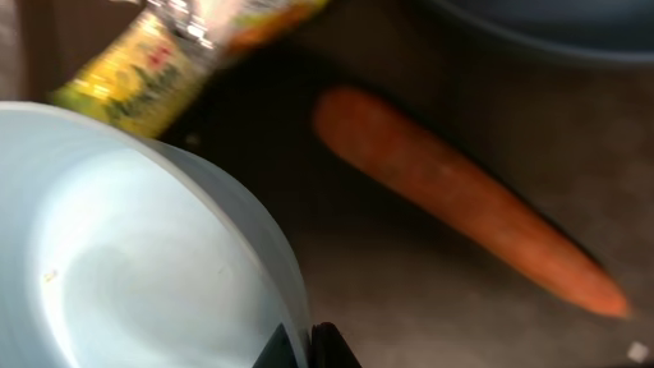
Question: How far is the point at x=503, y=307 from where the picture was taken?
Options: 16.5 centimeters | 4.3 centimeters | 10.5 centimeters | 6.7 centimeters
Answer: 16.5 centimeters

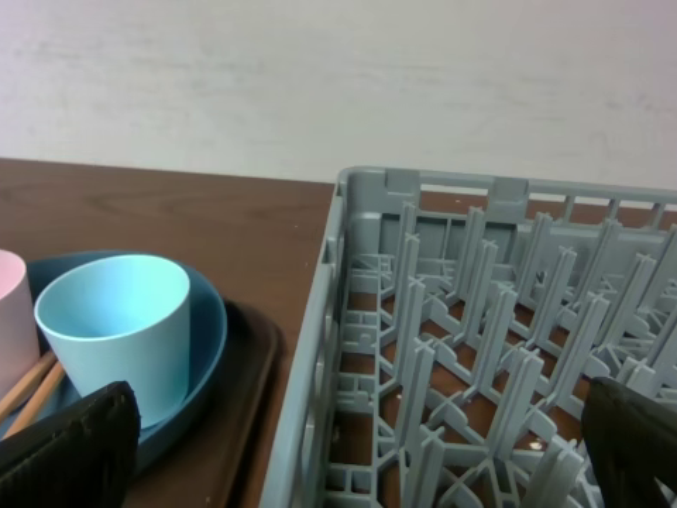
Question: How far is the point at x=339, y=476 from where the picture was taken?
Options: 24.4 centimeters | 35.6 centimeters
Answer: 24.4 centimeters

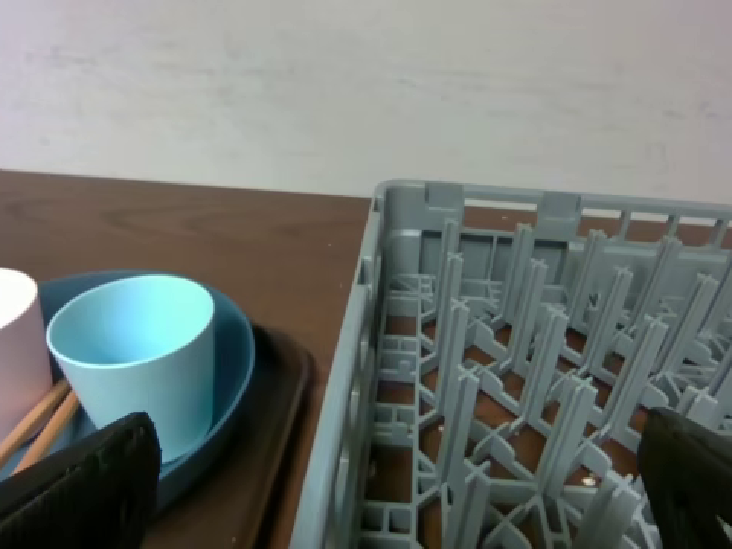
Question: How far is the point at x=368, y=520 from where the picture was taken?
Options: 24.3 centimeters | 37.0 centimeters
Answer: 24.3 centimeters

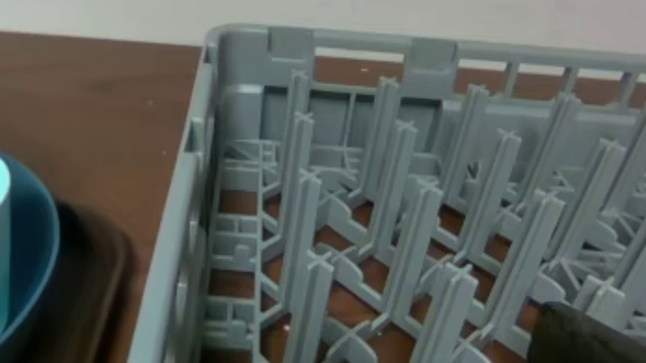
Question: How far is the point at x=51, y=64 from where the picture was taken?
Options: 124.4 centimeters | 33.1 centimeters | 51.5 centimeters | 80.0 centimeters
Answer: 51.5 centimeters

